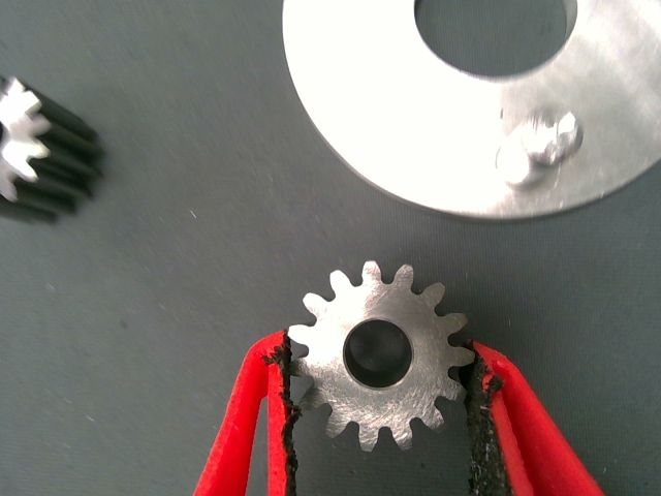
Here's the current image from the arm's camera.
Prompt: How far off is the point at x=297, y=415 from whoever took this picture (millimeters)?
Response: 82 millimeters

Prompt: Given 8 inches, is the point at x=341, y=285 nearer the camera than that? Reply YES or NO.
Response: YES

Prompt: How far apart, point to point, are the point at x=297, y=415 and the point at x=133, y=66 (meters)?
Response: 0.132 meters

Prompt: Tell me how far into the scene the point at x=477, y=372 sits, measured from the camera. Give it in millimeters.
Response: 85 millimeters

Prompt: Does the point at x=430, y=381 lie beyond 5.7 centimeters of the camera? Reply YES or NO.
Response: YES

